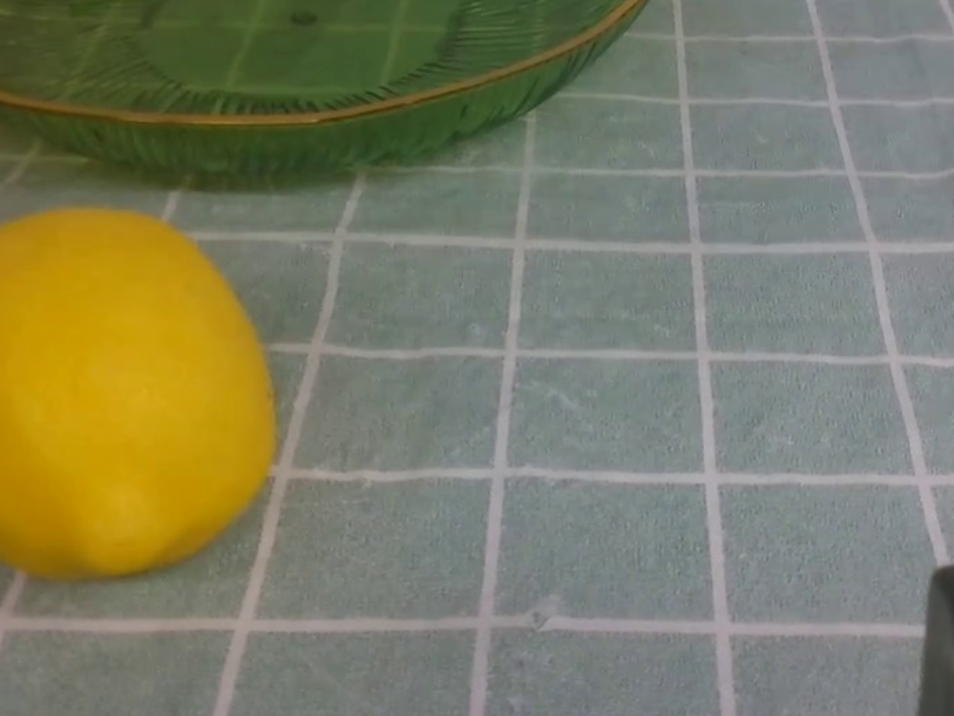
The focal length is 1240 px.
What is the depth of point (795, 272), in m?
0.338
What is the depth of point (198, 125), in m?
0.322
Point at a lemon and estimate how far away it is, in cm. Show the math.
Location: (85, 379)
Edge pixels: (53, 210), (126, 574)
Span in the image = sqrt((126 - 53)^2 + (574 - 210)^2) = 371 px
Real span: about 7.6 cm
Distance from the camera = focal length * real span / span in the image = 1240 * 7.6 / 371 = 25.4 cm
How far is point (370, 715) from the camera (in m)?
0.238
